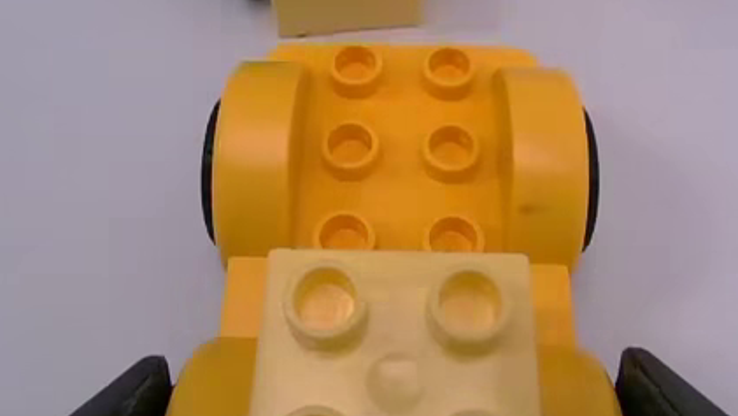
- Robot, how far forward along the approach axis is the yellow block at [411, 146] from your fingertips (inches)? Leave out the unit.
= 1.2
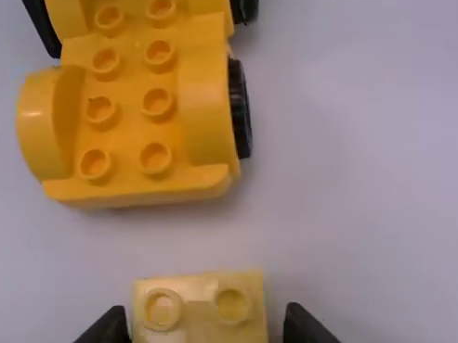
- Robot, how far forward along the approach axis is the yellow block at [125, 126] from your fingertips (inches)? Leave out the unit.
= 1.1
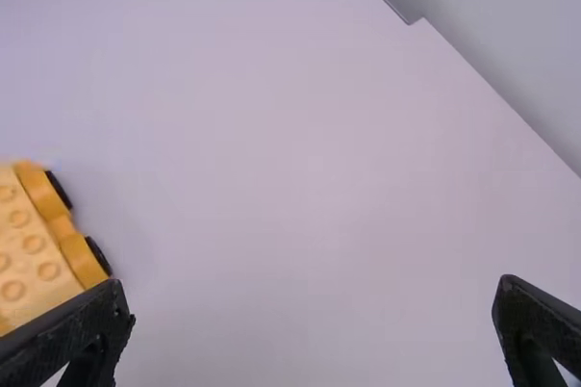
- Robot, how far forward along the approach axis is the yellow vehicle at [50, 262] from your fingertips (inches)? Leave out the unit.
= 2.9
